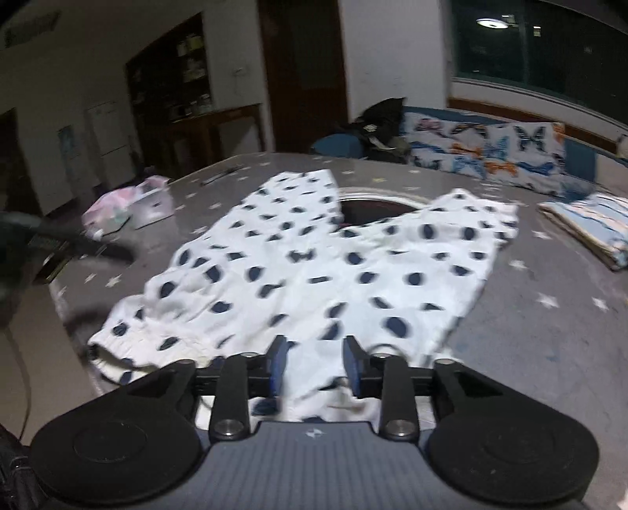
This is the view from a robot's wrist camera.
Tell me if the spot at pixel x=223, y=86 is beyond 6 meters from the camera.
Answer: Nope
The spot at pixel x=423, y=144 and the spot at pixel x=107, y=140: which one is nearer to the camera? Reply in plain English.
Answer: The spot at pixel x=423, y=144 is closest.
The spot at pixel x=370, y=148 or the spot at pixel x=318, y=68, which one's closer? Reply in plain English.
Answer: I'd say the spot at pixel x=370, y=148.
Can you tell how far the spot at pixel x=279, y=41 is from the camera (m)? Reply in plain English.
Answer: 2.13 meters from the camera.
